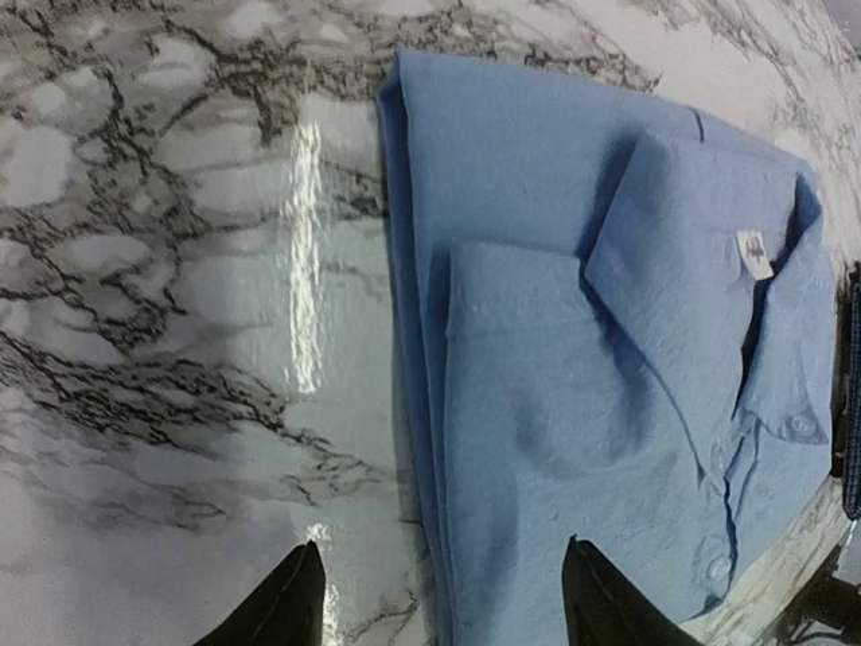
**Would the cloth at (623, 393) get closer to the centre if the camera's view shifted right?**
Yes.

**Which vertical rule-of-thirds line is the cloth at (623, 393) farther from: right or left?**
Left.

